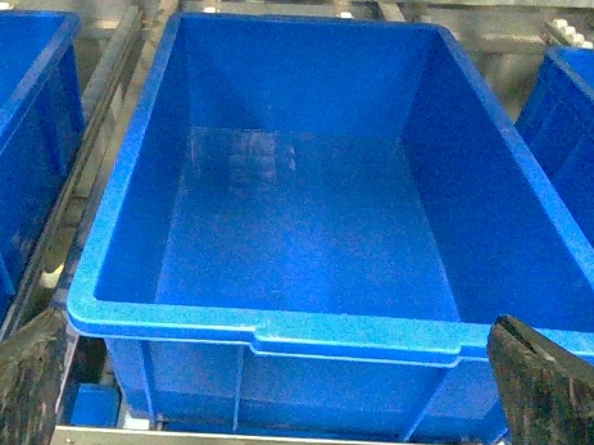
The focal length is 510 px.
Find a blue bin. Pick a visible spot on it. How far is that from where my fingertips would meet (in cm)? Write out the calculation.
Where the fingertips would meet: pixel (268, 320), depth ≈ 10.2 cm
Blue bin: pixel (329, 208), depth ≈ 65.0 cm
Forward = object depth − fingertip depth = 65.0 − 10.2 = 54.8 cm
Right of the fingertips ≈ 12.5 cm
Down from the fingertips ≈ -2.7 cm
Total distance = √(forward² + right² + down²) = √(54.8² + 12.5² + (-2.7)²) = 56.3 cm
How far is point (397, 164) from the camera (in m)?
0.725
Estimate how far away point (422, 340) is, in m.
0.296
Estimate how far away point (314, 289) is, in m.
0.550
